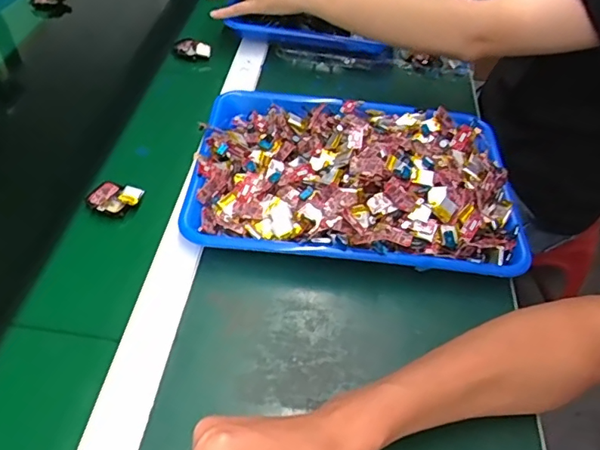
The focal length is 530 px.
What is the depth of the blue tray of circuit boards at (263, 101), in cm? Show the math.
Endpoints: (178, 218), (531, 256)
Real size ≈ 37.3 cm
Apparent size = sqrt((531 - 178)^2 + (256 - 218)^2) = 355 px
Depth = focal length * real size / apparent size = 530 * 37.3 / 355 = 55.7 cm
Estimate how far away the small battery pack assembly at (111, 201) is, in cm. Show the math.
Endpoints: (88, 194), (138, 204)
Real size ≈ 5.2 cm
Apparent size = sqrt((138 - 88)^2 + (204 - 194)^2) = 51 px
Depth = focal length * real size / apparent size = 530 * 5.2 / 51 = 54.0 cm
